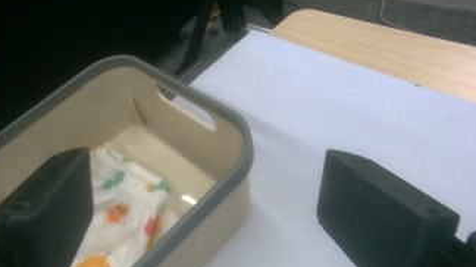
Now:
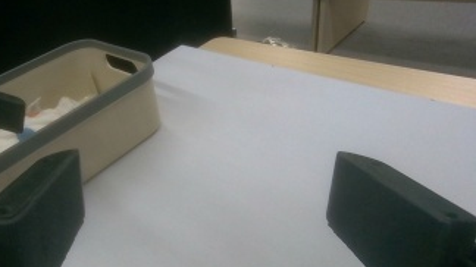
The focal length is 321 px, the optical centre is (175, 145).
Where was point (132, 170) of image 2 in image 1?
out of view
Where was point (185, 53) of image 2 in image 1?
[260, 47]
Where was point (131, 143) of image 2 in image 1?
[212, 248]
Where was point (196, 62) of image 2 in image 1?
[281, 66]
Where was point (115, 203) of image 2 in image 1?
out of view
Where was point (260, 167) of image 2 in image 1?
out of view
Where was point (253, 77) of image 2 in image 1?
[386, 106]
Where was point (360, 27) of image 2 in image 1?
out of view
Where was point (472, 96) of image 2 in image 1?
out of view
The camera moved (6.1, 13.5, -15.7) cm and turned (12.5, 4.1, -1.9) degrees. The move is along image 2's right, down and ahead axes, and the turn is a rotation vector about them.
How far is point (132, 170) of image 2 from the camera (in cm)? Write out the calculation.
Match in image 1: out of view, so can't triangulate
Depth ≈ 36.0 cm
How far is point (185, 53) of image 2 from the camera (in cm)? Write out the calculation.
Match in image 1: (260, 47)
Lens distortion: small
Corrected for the turn = (260, 47) rotated by (-12.5, -4.1, 1.9) degrees = (235, 123)
Disparity in y = 123 - 53 = 70 px
Pixels from centre = 123 - 145 = -22 px
Depth = (focal length × move down - pixels from centre × move ahead) / disparity = (321 × 13.5 - (-22) × (-15.7)) / 70 = (4333.5 - 345.4) / 70 = 3988.1 / 70 = 57.0 cm
